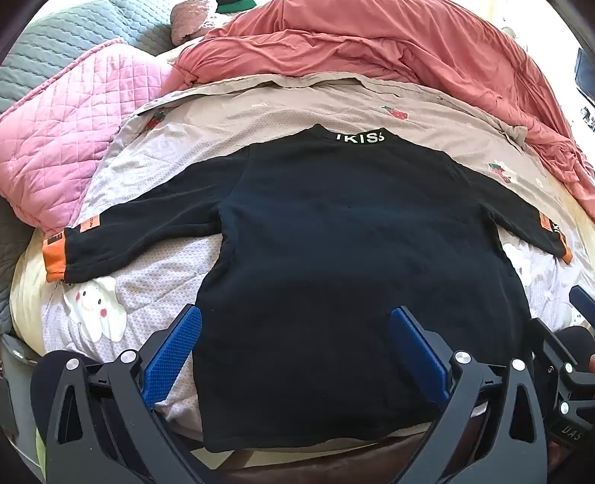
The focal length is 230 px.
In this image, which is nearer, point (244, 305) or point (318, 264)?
point (244, 305)

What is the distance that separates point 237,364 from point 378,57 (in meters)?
0.788

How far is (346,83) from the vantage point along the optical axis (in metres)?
0.508

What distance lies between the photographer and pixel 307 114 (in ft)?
1.331

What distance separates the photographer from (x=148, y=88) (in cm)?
45.7

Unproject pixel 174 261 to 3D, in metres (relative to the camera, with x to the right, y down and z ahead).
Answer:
(-0.144, 0.023, 0.244)

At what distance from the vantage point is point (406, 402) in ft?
0.549

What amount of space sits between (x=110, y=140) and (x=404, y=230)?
0.637 m

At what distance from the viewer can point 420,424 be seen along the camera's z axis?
6.12 inches

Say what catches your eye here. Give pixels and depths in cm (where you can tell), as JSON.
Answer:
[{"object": "pale bedsheet", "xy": [121, 290], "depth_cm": 21.8}, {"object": "salmon duvet", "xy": [374, 51], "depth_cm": 47.9}, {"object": "orange cuff", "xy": [56, 261]}, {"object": "pink quilt", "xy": [72, 138]}]

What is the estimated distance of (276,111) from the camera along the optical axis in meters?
0.405

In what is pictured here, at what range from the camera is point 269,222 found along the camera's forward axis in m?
0.269

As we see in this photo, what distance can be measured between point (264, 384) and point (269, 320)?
6.2cm

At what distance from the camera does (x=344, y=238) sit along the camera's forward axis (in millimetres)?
261

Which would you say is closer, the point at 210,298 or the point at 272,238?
the point at 210,298

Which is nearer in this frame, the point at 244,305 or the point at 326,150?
the point at 244,305

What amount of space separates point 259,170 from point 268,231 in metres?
0.116

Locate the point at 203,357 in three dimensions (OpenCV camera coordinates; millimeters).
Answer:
(-88, 107, 185)
